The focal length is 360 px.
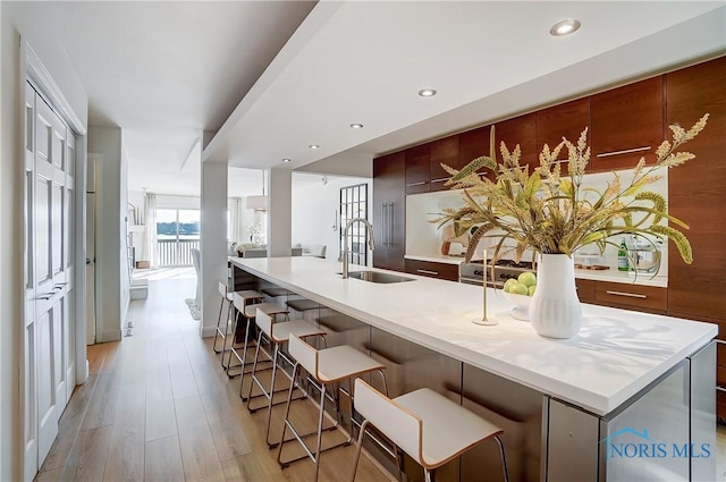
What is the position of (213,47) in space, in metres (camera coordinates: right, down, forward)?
(-0.95, -1.24, 2.28)

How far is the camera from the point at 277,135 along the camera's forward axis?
301 centimetres

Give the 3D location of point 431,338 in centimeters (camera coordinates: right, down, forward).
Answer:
(25, 35, 129)

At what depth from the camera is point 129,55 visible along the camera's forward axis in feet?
7.82

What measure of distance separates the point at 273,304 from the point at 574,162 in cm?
268

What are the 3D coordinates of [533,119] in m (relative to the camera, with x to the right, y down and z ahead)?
(1.58, -1.12, 3.30)

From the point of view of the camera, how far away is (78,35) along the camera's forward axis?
7.09 feet

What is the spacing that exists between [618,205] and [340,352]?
1.42 m

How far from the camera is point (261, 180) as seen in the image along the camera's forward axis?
28.8ft

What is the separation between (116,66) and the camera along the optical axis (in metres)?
2.55

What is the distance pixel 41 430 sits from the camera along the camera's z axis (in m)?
1.91

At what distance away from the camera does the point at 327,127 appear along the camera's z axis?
2.79m

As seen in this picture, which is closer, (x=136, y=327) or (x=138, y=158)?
(x=136, y=327)

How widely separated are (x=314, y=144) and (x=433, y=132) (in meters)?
1.61

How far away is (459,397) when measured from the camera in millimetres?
1440

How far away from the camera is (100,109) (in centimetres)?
343

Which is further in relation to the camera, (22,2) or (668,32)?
(668,32)

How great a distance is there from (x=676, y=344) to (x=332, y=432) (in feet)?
5.97

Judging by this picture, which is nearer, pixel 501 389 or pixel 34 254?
pixel 501 389

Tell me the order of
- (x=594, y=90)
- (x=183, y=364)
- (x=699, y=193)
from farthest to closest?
1. (x=183, y=364)
2. (x=594, y=90)
3. (x=699, y=193)

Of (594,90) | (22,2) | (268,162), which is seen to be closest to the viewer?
(22,2)

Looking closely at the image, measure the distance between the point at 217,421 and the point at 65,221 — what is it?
170 centimetres

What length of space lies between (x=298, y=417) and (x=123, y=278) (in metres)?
3.52
